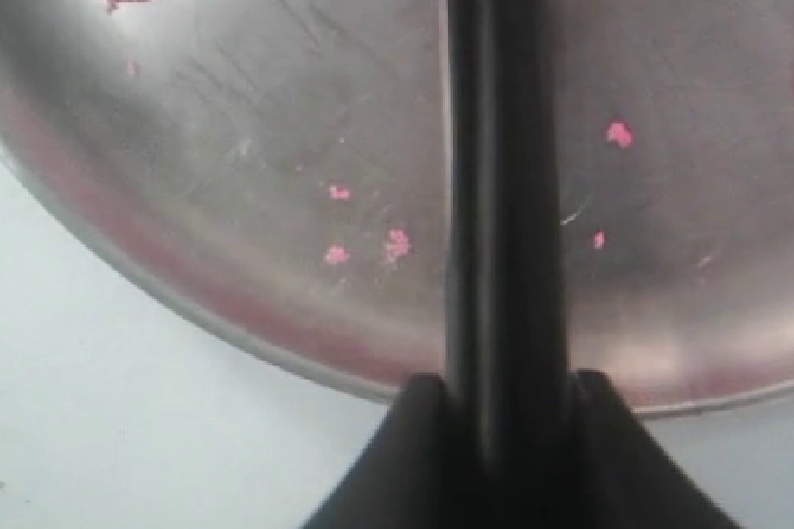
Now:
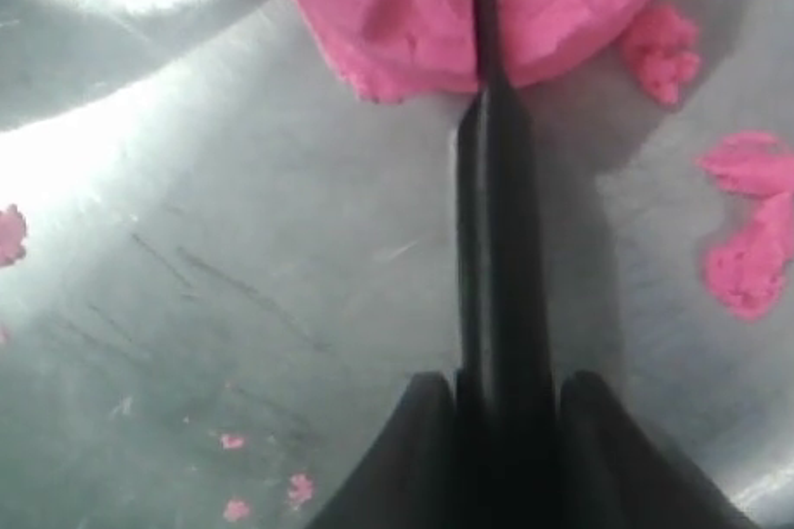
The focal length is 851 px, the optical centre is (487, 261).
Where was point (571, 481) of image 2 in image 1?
on the gripper
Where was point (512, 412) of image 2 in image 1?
on the gripper
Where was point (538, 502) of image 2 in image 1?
on the gripper
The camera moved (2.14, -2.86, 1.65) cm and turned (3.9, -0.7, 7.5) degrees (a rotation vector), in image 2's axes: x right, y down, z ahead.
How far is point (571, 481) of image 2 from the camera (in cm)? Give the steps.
In image 1: it moves with the camera, so can't triangulate
Depth ≈ 9.0 cm
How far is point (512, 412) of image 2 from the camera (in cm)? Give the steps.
In image 1: it moves with the camera, so can't triangulate
Depth ≈ 10.3 cm
